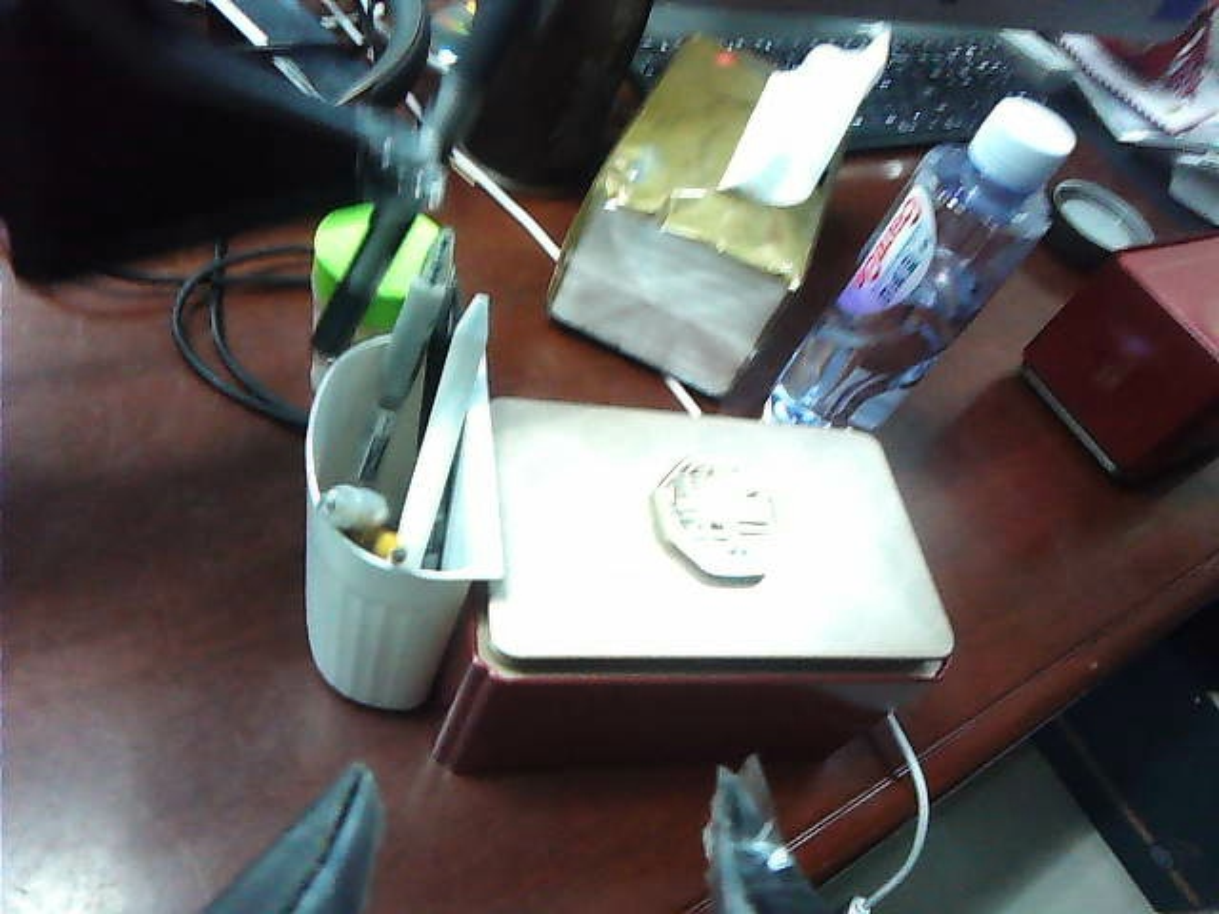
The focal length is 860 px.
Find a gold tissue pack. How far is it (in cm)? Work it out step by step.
Pixel: (698, 210)
Opposite edges: (616, 146), (820, 221)
Apparent size = sqrt((820 - 616)^2 + (221 - 146)^2) = 217 px
Actual size: about 10.0 cm
Distance = focal length * actual size / apparent size = 860 * 10.0 / 217 = 39.6 cm
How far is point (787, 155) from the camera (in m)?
0.388
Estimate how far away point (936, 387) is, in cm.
50.6
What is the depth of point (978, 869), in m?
1.145
